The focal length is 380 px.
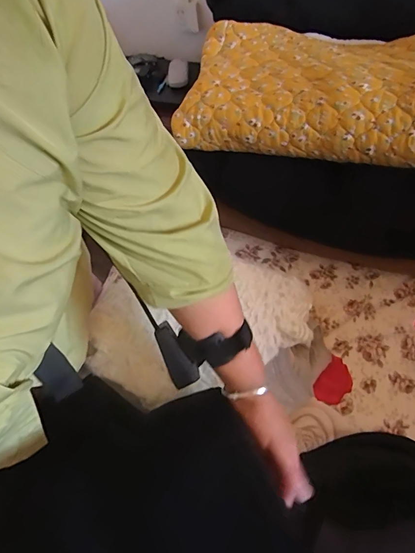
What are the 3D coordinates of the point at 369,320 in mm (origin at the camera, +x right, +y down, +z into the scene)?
(274, 72, 640)

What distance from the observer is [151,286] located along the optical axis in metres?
0.36

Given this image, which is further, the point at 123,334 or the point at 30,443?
the point at 123,334

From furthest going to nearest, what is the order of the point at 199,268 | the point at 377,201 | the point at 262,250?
the point at 262,250 > the point at 377,201 > the point at 199,268

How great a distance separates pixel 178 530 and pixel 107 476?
0.10 meters

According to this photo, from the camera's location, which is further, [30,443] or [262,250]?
[262,250]

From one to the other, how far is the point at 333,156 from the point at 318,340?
289 millimetres

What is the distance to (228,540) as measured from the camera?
18.51 inches

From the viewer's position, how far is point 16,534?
1.502ft

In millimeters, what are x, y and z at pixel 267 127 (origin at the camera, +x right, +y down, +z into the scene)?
(92, -227, 552)

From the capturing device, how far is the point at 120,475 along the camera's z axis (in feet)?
1.67

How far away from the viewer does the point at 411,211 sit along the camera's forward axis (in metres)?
0.57

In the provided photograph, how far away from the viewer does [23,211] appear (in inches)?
8.23

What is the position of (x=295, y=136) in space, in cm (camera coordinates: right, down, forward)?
(13.3, -21.1, 54.5)

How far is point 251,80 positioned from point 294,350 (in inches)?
17.27

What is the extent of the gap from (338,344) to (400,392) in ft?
0.36

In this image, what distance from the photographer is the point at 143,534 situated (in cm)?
47.8

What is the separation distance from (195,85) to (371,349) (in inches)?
20.41

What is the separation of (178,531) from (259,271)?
0.34 meters

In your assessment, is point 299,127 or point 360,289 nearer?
point 299,127

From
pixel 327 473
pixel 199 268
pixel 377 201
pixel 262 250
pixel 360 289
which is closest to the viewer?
pixel 199 268

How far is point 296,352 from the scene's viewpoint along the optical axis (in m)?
0.61

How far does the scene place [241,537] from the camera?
47.0 centimetres
